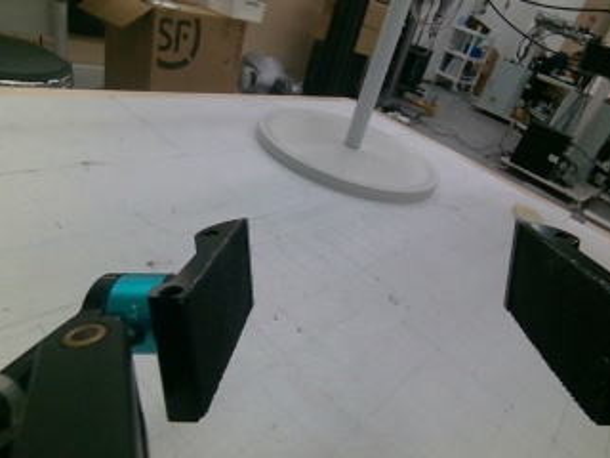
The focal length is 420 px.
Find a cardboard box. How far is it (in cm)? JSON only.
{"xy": [174, 48], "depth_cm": 164.1}
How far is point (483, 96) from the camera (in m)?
4.359
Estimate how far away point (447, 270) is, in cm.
32.1
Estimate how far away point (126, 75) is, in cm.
166.0
